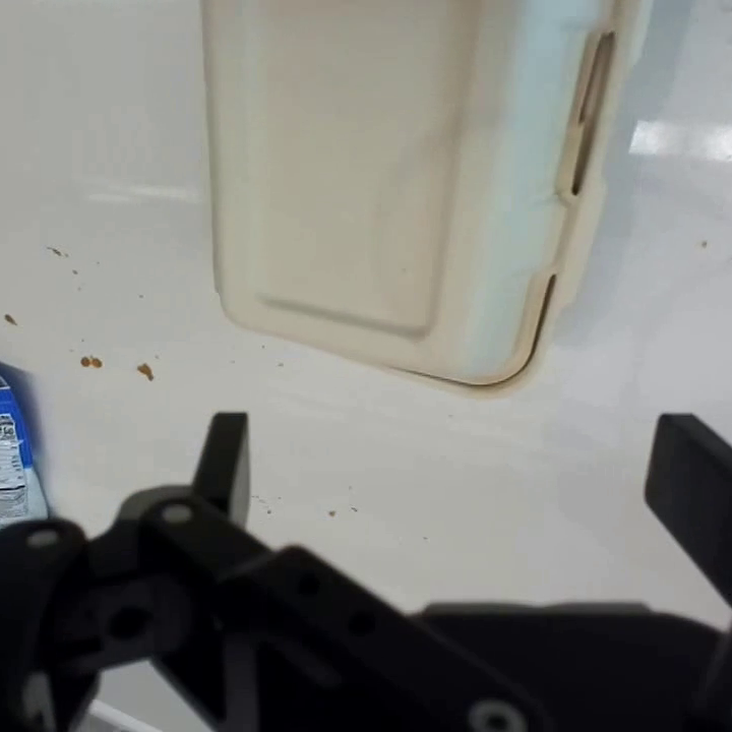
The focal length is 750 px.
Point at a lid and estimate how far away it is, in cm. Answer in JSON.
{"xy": [410, 113], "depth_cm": 24.4}
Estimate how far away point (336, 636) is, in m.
0.082
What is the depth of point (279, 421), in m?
0.452
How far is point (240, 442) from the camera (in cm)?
14.1
